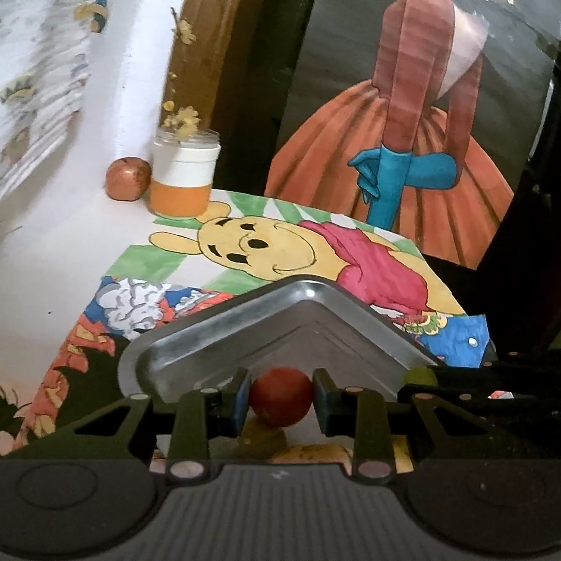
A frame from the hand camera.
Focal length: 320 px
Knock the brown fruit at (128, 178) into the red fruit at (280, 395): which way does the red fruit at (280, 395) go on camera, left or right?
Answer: Right.
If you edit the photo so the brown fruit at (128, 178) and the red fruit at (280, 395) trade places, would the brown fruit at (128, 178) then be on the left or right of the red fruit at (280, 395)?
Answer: Right.
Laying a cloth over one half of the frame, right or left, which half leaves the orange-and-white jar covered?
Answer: Left.
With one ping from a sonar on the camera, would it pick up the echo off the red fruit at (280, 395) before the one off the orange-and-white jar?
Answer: Yes.
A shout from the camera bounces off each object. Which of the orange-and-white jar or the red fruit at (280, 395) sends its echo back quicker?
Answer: The red fruit.
